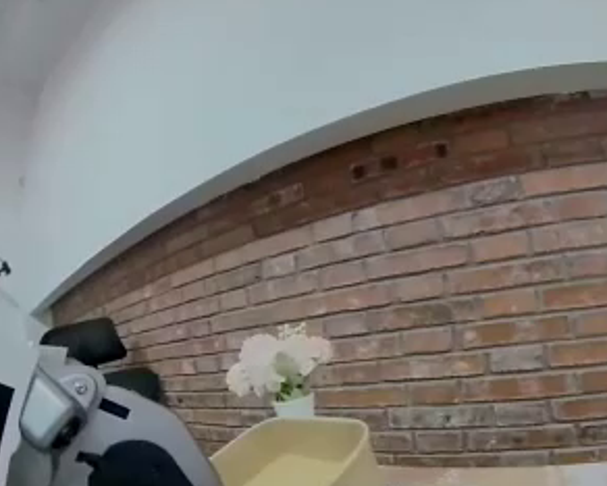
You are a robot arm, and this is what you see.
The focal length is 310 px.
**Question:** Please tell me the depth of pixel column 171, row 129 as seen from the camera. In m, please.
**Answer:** 0.991 metres

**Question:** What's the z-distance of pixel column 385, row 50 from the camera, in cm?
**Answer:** 61.7 centimetres

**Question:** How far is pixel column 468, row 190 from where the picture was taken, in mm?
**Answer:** 618 millimetres

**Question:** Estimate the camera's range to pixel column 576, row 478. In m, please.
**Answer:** 0.253 metres

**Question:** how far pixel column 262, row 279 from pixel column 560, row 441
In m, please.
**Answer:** 0.851 metres

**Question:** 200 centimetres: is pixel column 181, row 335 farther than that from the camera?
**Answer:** no

